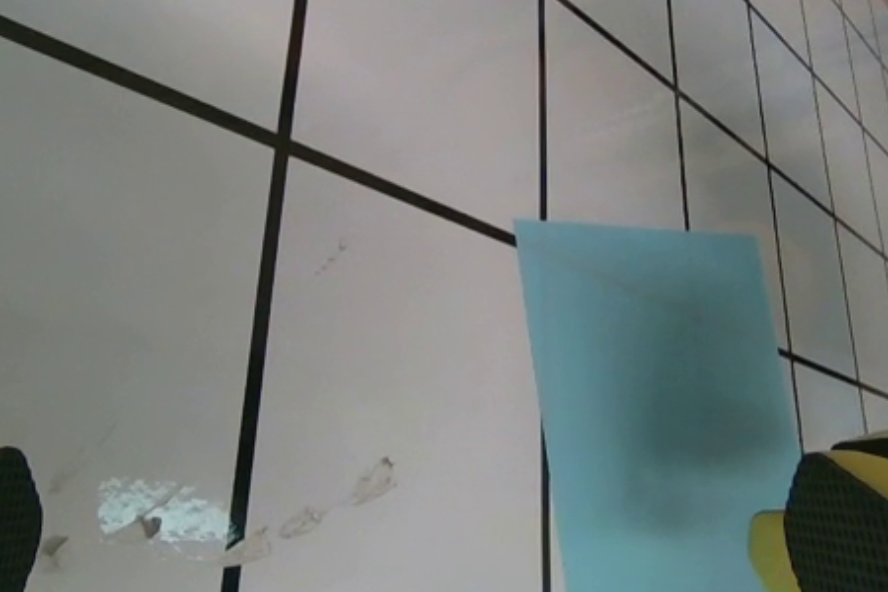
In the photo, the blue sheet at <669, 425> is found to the right of the gripper.
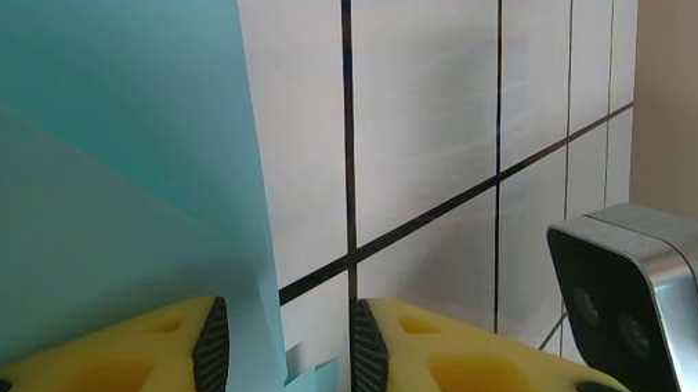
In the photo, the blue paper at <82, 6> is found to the left of the gripper.
